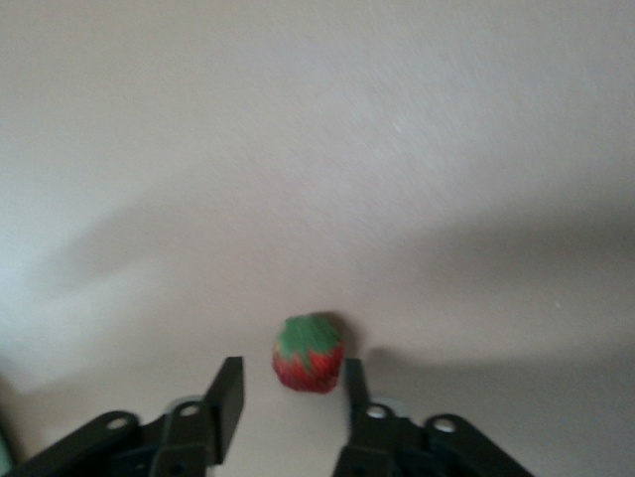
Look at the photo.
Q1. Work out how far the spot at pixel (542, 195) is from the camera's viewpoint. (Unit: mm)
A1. It's about 137mm away.

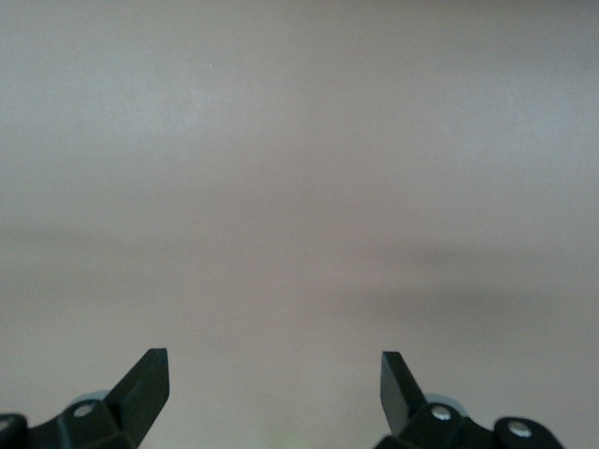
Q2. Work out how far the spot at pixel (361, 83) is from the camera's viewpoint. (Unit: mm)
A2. It's about 530mm away.

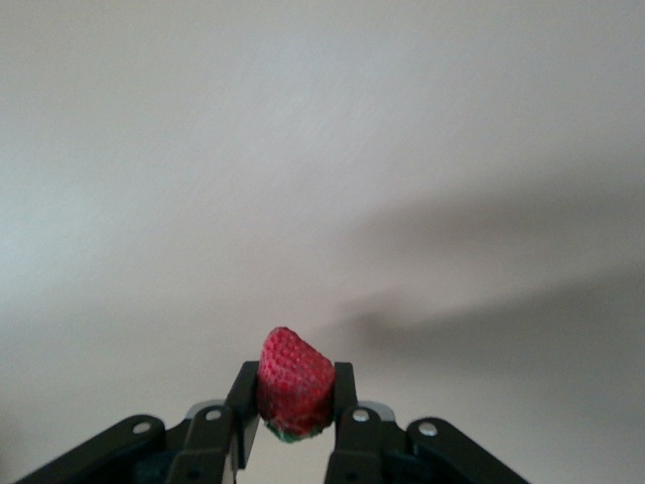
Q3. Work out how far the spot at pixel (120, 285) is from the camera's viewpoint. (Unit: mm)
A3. It's about 263mm away.

